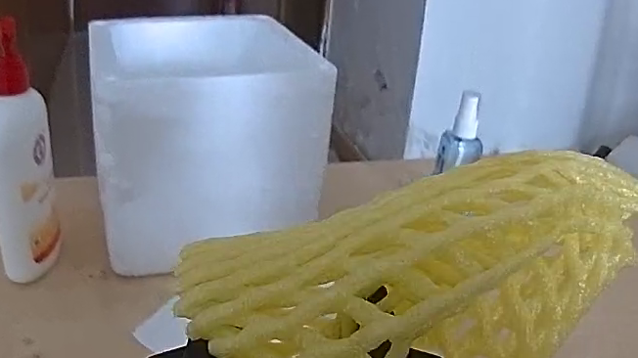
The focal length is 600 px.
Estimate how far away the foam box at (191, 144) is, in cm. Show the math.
Physical span: about 17.2 cm
Edge pixels: (94, 148), (329, 139)
Span in pixels = sqrt((329 - 94)^2 + (148 - 139)^2) = 235 px
Distance = focal length * physical span / span in pixels = 600 * 17.2 / 235 = 43.9 cm
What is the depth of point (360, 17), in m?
2.19
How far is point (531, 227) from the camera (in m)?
0.11
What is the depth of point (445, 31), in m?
1.76
